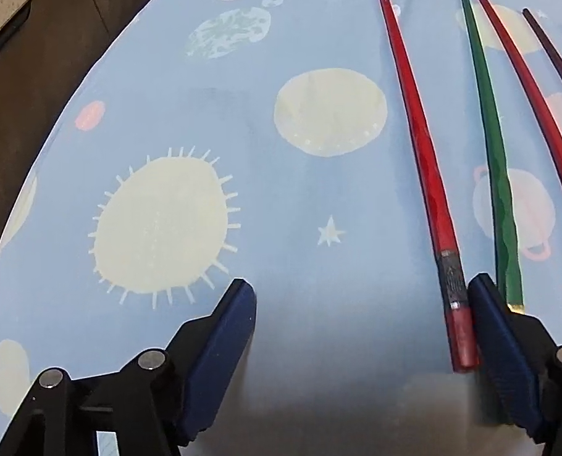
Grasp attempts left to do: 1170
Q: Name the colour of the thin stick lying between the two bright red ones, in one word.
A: Green
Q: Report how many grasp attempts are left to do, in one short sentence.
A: There are 1170 grasp attempts left to do.
Q: What is the depth value of pixel 239,80?
A: 0.176 meters
Q: Of pixel 466,46 and pixel 217,23, which one is farther from the camera?
A: Pixel 217,23
Q: Depth reading at the bright red chopstick at 427,166?
A: 0.135 meters
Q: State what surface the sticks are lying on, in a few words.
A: A light blue patterned cloth
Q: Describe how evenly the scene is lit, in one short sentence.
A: The lighting is uneven, with a shadow falling between the gripper's fingers at the bottom.
